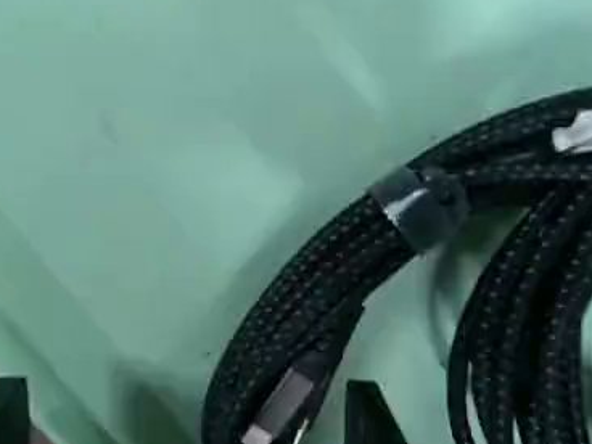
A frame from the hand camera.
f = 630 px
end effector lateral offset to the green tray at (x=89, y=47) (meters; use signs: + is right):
-0.028
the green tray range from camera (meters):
0.167
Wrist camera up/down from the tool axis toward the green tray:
up
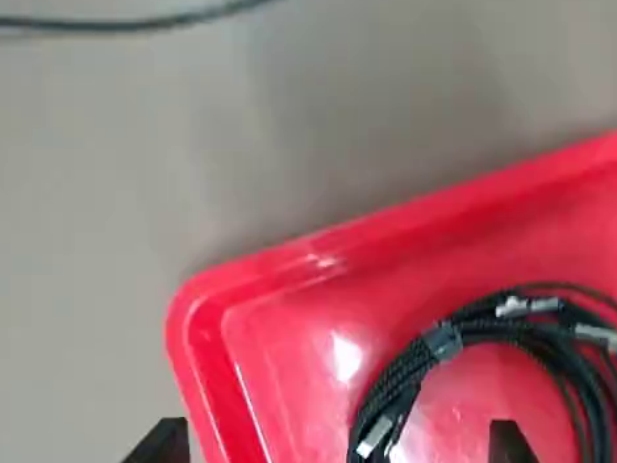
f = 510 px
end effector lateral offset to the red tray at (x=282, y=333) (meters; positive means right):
-0.052
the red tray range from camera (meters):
0.329
